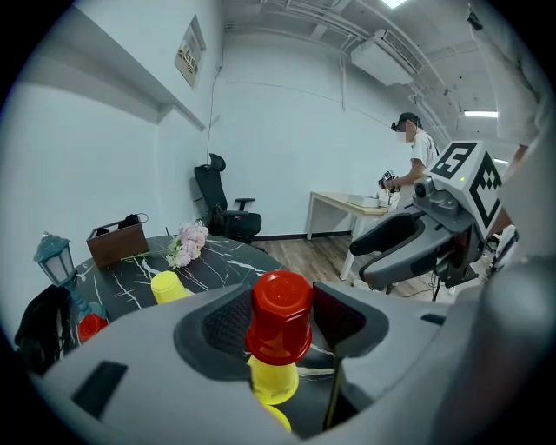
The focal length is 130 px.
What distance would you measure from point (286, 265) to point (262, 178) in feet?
3.539

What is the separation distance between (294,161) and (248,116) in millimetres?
786

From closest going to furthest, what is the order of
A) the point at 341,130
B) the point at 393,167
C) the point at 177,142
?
the point at 177,142 → the point at 341,130 → the point at 393,167

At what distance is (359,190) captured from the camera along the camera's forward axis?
78.48 inches

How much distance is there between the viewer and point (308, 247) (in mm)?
1814

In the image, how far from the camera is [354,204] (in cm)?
111.6

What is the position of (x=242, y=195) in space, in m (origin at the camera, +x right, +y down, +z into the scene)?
(-0.474, -0.299, 1.594)

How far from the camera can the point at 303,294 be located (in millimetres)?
91

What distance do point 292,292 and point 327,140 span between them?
6.576ft

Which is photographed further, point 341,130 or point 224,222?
point 341,130

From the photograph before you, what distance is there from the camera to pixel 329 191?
1.869m

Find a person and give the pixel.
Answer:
(417,152)

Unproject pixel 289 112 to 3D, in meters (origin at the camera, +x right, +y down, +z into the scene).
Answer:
(0.115, -1.351, 1.375)

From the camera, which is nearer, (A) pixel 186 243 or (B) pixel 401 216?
(B) pixel 401 216

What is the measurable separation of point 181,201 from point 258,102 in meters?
1.413

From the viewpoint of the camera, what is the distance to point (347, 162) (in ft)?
5.830

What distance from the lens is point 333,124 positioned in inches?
60.59

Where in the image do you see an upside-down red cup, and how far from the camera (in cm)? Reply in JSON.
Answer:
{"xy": [280, 317], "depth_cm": 7.8}

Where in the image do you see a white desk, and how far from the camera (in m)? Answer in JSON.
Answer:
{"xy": [347, 204], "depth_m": 1.123}

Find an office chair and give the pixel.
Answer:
(221, 204)

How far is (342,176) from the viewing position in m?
1.839

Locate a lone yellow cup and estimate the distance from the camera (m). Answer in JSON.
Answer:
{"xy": [169, 286], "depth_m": 0.158}

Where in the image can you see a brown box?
[117, 244]
